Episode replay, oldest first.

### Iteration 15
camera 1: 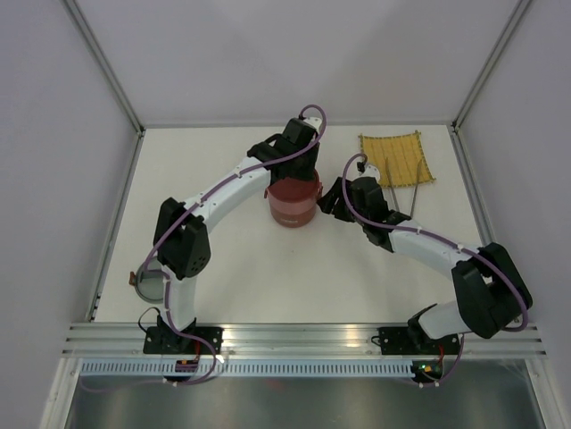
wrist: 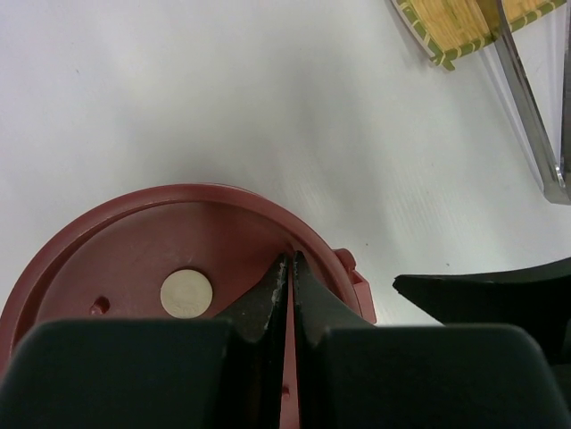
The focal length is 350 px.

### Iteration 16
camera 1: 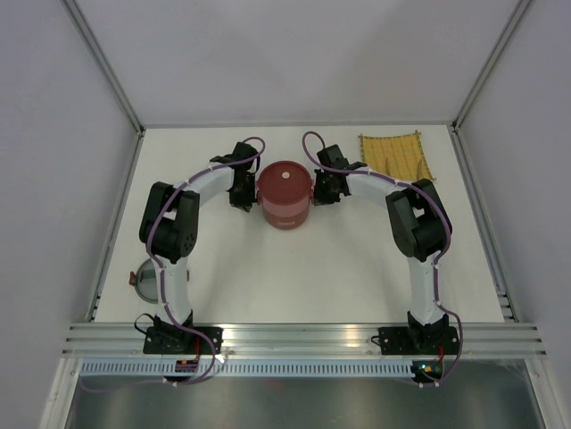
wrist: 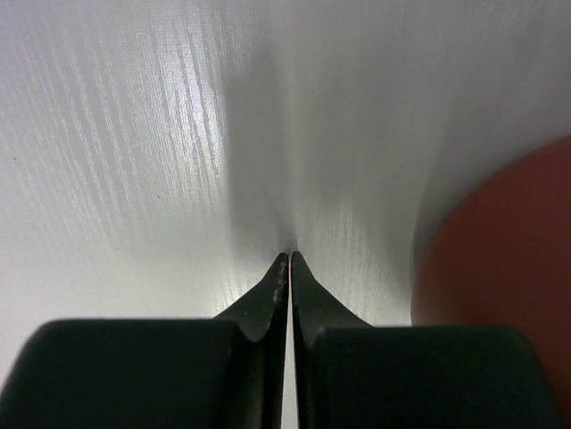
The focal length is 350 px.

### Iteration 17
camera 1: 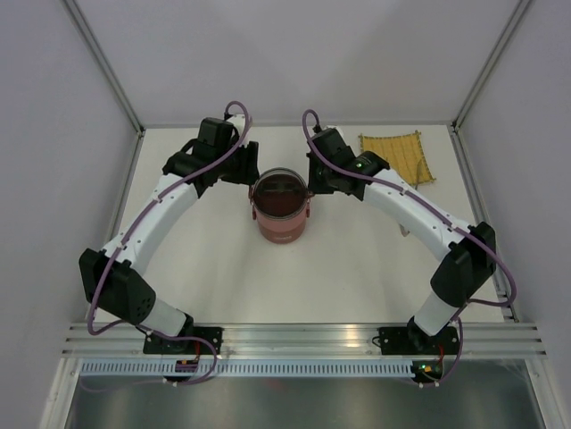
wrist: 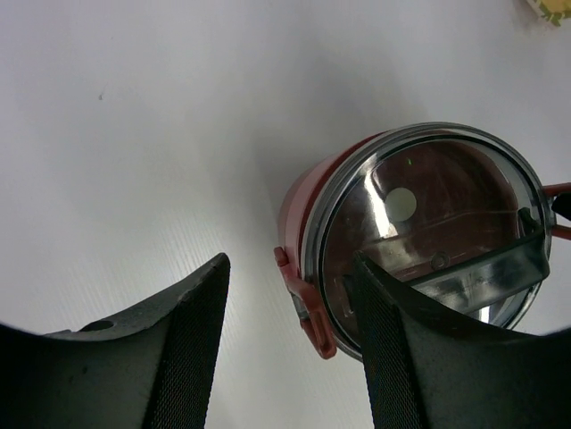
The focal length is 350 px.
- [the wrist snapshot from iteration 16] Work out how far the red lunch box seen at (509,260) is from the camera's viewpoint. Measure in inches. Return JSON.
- {"result_in": 4.4}
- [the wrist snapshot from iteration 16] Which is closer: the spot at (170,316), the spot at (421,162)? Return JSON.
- {"result": "spot at (421,162)"}
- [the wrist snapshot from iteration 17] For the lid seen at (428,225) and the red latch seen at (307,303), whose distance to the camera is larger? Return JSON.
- {"result": "lid"}
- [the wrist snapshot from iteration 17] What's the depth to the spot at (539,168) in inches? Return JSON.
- {"result_in": 15.9}
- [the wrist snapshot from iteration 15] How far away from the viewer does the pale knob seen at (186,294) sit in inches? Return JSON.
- {"result_in": 5.7}
